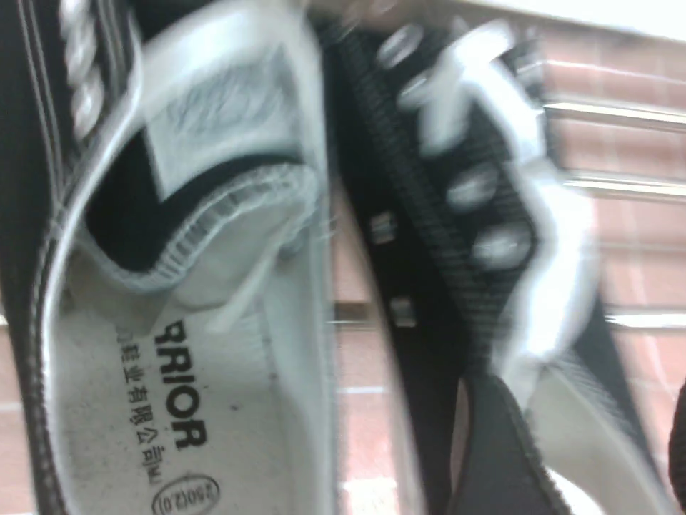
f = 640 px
| farther from lens, the spot at (481,413) or the spot at (684,337) | The spot at (684,337) |
| line length the spot at (684,337) to the spot at (469,460) | 12.7 in |
| camera-nearest of the spot at (469,460) and the spot at (667,428) | The spot at (469,460) |
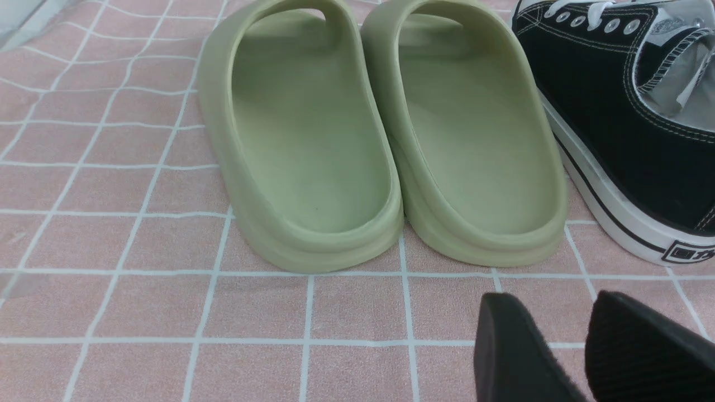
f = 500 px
| farther from lens, the spot at (351,303) or the spot at (451,100) | The spot at (451,100) |
| line length the spot at (623,38) to the spot at (44,98) | 15.0 in |
| camera-nearest of the spot at (623,38) and the spot at (44,98) | The spot at (623,38) |
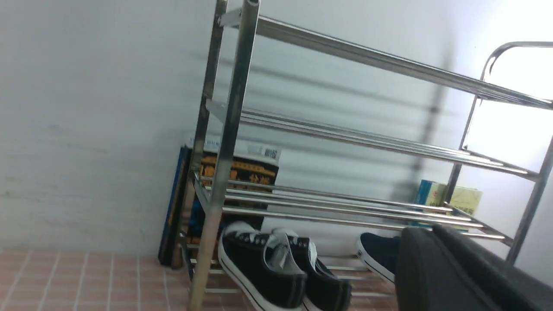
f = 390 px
| farther from lens, the spot at (228,226) or the spot at (285,157) | The spot at (285,157) |
| line length the spot at (413,216) to the spot at (90,226) | 26.8 in |
